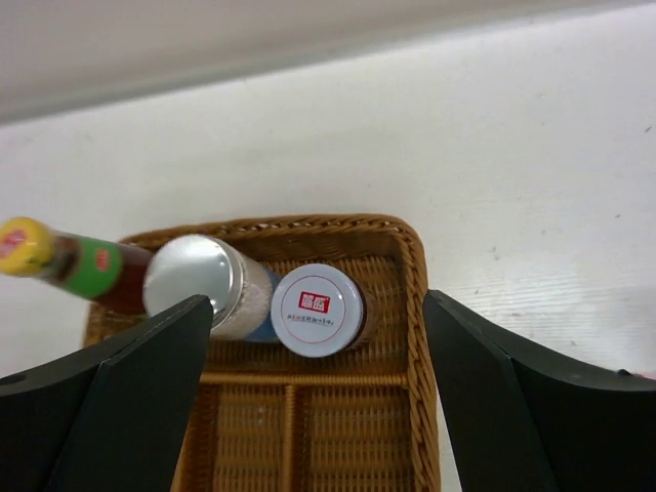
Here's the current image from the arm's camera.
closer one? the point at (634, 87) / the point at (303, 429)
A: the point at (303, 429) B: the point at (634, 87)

A

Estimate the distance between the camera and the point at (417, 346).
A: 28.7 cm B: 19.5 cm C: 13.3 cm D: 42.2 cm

A

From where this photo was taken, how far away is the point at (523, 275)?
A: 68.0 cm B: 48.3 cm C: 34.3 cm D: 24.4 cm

C

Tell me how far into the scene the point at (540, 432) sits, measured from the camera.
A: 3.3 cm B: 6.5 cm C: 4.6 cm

B

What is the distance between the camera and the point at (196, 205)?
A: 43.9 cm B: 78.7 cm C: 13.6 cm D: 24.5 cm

A

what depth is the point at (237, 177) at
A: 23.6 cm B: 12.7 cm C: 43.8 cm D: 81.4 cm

C

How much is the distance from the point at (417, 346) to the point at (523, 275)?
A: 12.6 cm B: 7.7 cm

A

